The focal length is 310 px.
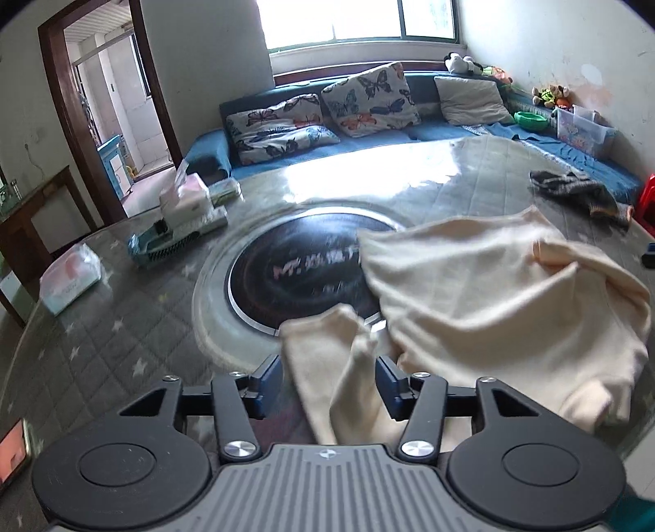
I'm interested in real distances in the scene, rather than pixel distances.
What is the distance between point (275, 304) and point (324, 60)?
274.1 centimetres

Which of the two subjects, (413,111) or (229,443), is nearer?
(229,443)

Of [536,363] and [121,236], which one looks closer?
[536,363]

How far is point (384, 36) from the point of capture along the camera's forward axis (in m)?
2.20

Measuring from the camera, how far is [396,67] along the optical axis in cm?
167.6

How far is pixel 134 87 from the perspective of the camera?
2.87m

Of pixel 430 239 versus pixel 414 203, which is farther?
pixel 414 203

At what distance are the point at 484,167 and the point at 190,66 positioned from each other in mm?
2012

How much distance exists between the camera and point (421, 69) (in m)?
2.05

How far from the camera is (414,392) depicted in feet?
0.33

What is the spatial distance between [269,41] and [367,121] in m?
1.41

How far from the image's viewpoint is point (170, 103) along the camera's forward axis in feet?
5.30

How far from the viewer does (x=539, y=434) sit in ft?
0.18

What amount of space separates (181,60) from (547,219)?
7.270 feet

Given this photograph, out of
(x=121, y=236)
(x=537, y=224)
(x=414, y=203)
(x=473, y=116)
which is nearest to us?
(x=537, y=224)

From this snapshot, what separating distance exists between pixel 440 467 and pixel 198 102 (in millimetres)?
2280

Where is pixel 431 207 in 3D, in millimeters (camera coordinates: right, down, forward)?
(153, -120, 429)

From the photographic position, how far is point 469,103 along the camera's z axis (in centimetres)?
182.9

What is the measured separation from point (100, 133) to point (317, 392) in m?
4.49

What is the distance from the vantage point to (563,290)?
25.0cm

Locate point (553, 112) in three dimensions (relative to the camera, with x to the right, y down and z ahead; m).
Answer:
(1.638, -1.280, 1.492)

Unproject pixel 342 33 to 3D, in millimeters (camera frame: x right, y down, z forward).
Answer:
(118, -2398, 2126)

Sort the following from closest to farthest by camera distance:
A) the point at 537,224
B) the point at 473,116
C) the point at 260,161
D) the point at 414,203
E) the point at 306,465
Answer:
the point at 306,465, the point at 537,224, the point at 414,203, the point at 260,161, the point at 473,116
